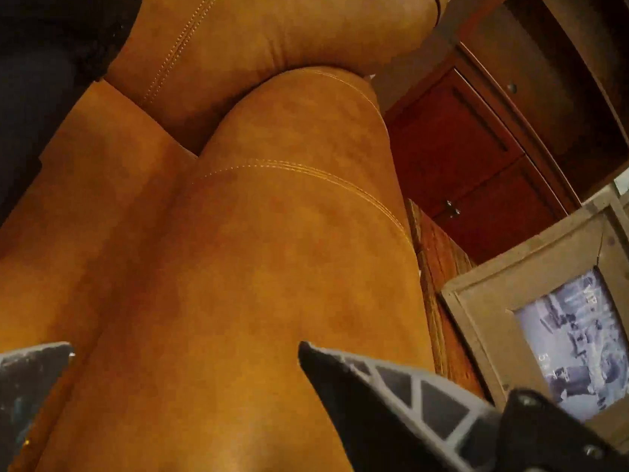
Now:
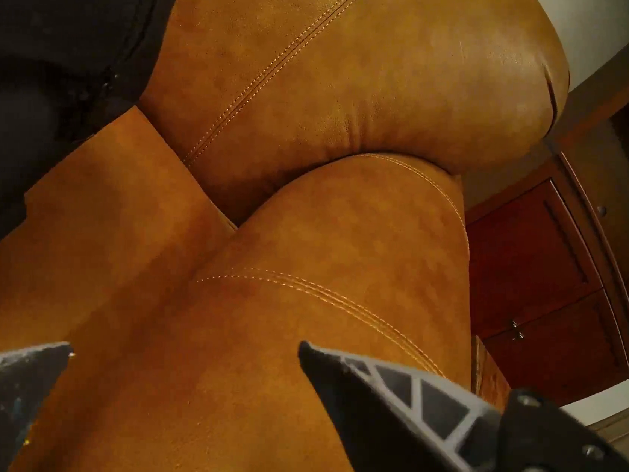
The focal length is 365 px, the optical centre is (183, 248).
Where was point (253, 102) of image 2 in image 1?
[189, 43]
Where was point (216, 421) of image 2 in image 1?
[239, 245]
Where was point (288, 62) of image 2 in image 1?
[211, 5]
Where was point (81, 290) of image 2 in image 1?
[100, 214]
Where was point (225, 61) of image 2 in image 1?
[158, 13]
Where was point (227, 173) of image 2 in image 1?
[179, 109]
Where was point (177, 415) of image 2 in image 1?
[213, 250]
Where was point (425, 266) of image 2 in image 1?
[351, 138]
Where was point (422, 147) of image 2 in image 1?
[332, 56]
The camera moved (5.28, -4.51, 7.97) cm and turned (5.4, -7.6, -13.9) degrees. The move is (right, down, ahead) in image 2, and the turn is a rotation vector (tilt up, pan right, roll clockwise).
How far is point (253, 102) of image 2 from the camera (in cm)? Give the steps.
In image 1: (189, 43)
Lens distortion: small
With the camera's turn undone = (189, 43) rotated by (-5.4, 7.6, 13.9) degrees = (280, 95)
Disparity in x = 280 - 253 = 27 px
Pixels from centre = 280 - 183 = 97 px
Depth = (focal length * move right - pixels from centre * move ahead) / disparity = (365 * 5.28 - 97 * 7.97) / 27 = (1927.2 - 773.09) / 27 = 1154.11 / 27 = 42.7 cm
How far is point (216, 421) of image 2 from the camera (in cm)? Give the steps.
In image 1: (239, 245)
Lens distortion: small
With the camera's turn undone = (239, 245) rotated by (-5.4, 7.6, 13.9) degrees = (285, 300)
Disparity in y = 300 - 421 = -121 px
Pixels from centre = 300 - 248 = 52 px
Depth = (focal length * move down - pixels from centre * move ahead) / disparity = (365 * (-4.51) - 52 * 7.97) / (-121) = (-1646.15 - 414.44) / (-121) = -2060.59 / (-121) = 17.0 cm
